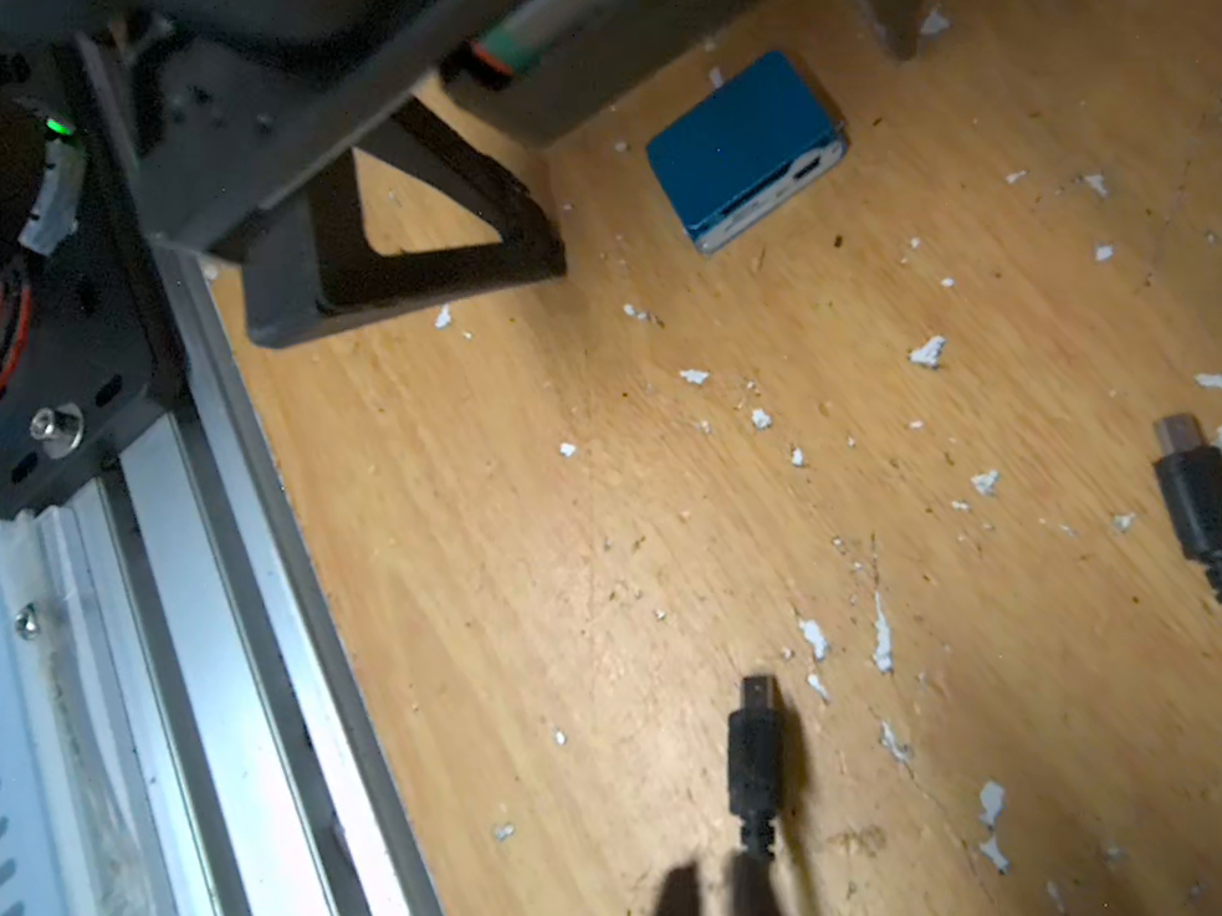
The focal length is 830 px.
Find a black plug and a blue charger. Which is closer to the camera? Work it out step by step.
Black plug: pixel (757, 731), depth ~ 16.4 cm
Blue charger: pixel (757, 141), depth ~ 19.8 cm
Compare the depths: 16.4 < 19.8
Closer: black plug
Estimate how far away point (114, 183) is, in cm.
27.5
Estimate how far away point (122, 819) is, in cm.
21.6
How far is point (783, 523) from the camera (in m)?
0.182
